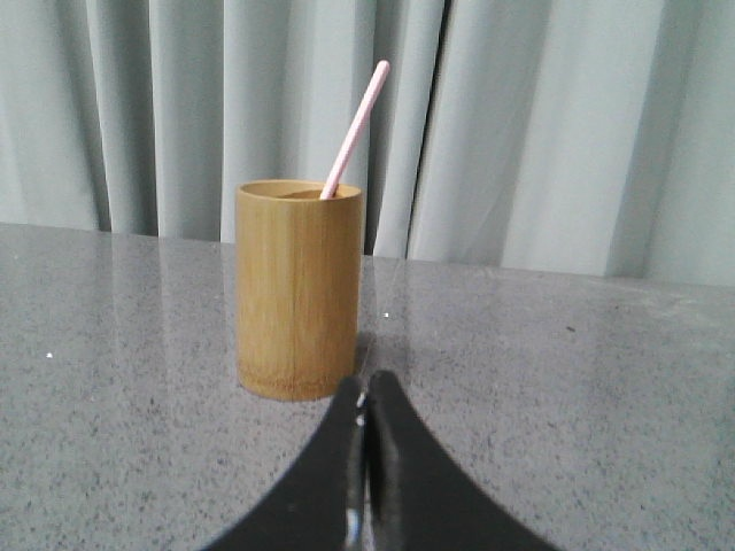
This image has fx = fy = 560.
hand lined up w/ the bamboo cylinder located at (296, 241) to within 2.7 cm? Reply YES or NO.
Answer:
NO.
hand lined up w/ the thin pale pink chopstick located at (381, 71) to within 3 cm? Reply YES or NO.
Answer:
NO.
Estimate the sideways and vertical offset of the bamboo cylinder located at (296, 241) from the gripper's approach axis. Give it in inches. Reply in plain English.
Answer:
Aligning the claw with the bamboo cylinder located at (296, 241) in the end effector's frame takes 1.7 in to the left and 1.2 in down.
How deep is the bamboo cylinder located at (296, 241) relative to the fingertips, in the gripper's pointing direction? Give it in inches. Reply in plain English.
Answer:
To be level with the bamboo cylinder located at (296, 241), the gripper must still advance 8.2 in.
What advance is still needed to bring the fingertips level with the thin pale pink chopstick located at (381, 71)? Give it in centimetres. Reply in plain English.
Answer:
The gripper's remaining advance to be level with the thin pale pink chopstick located at (381, 71) is 31.4 cm.
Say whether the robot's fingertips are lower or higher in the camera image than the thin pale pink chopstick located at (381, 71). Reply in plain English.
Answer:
In the camera image, the robot's fingertips appear lower than the thin pale pink chopstick located at (381, 71).
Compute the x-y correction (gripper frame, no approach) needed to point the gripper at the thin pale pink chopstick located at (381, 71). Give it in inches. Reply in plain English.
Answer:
The sideways and vertical offset from the gripper's axis to the thin pale pink chopstick located at (381, 71) is 0.3 in to the right and 2.2 in up.
